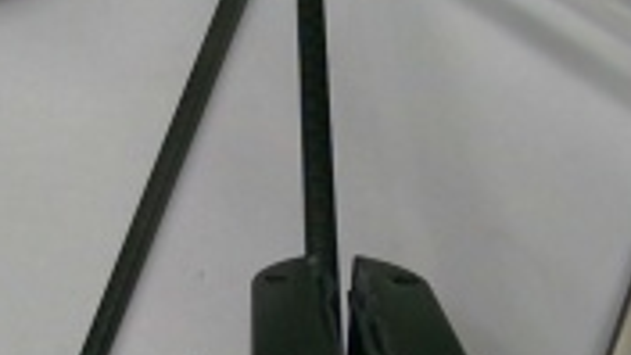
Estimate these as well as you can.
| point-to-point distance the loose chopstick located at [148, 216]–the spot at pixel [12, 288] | 3.8 cm |
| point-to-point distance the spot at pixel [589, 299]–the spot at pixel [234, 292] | 7.9 cm |
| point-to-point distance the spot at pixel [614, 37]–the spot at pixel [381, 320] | 15.2 cm |
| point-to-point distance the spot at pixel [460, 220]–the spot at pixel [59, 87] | 11.8 cm |
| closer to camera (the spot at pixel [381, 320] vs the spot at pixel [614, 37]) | The spot at pixel [381, 320] |
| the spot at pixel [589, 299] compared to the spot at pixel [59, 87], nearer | The spot at pixel [589, 299] |
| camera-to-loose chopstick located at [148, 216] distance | 19.4 cm |
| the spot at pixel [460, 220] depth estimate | 18.6 cm |
